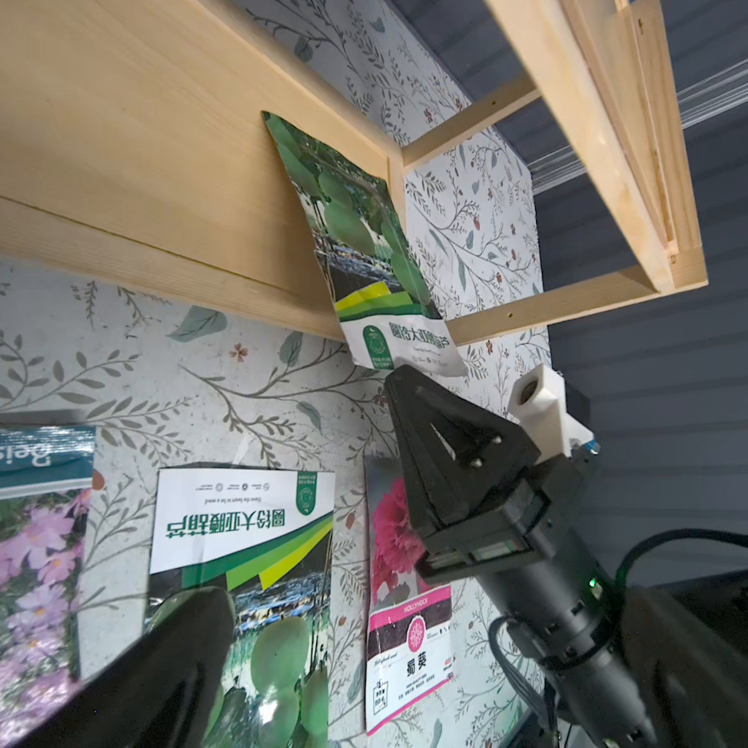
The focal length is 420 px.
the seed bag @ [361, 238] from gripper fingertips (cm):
22.4
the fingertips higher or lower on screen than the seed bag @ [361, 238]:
lower
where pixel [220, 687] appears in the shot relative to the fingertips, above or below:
below
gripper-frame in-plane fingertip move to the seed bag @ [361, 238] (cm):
3.9 to the left / 3.8 up
